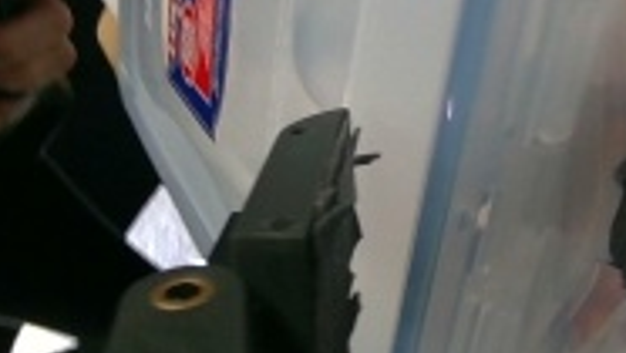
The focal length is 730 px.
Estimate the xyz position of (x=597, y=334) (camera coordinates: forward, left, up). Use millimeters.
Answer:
(133, -53, -30)

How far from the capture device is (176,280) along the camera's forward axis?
2.90 inches

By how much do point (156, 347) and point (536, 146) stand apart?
5.2 cm

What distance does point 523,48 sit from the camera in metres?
0.084

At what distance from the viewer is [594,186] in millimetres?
103

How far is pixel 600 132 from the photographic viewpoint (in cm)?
9.9

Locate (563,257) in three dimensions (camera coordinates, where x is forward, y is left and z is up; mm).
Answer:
(106, -37, -12)

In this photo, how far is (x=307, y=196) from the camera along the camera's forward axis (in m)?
0.081

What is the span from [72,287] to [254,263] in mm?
473

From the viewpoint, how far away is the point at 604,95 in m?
0.095

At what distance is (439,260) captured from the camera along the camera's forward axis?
90 mm

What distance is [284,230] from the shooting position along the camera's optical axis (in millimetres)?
75

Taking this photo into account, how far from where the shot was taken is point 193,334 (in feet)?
0.213

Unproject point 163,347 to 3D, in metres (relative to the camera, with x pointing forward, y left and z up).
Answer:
(0.064, 0.012, -0.014)
